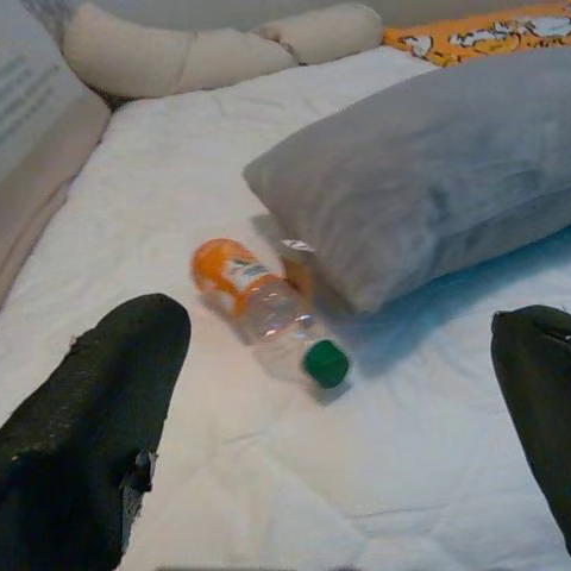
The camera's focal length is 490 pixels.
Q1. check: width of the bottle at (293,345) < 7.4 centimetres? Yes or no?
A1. Yes.

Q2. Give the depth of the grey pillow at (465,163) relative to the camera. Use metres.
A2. Looks like 0.336 metres.

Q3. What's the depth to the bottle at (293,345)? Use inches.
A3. Roughly 15.3 inches.

